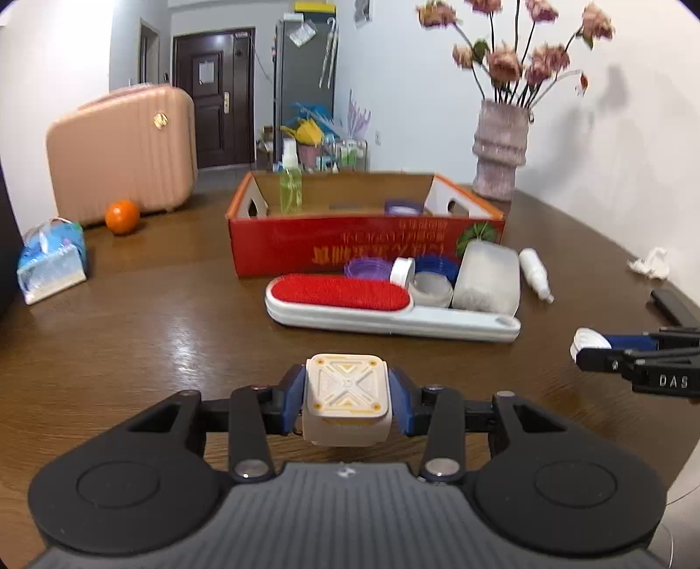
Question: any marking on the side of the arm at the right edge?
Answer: Yes, it has the letters DAS in white on the black part.

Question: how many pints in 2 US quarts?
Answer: 2 US quarts is 4 US pints.

Question: The pink suitcase at (123, 149) — depth? Tell me briefly.
Answer: About 437mm.

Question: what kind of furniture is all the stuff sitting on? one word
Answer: Table

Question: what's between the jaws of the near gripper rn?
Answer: a small cream boxy object

